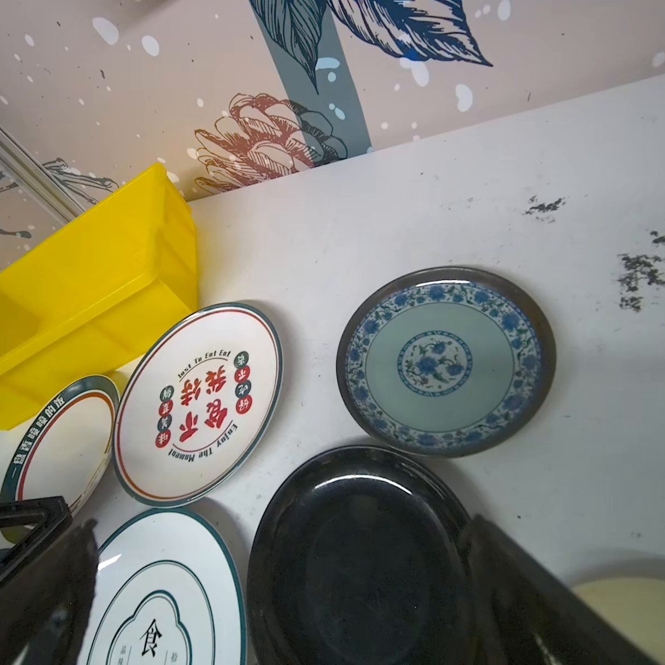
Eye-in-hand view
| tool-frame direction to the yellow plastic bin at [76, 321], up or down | Down |
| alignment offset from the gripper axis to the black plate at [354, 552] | Right 4.5cm; down 14.3cm |
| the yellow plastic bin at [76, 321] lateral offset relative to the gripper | Left 23.3cm |
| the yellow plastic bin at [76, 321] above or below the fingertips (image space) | Above |
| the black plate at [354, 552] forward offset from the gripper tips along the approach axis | 9.5cm |
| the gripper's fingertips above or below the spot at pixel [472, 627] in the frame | Above |
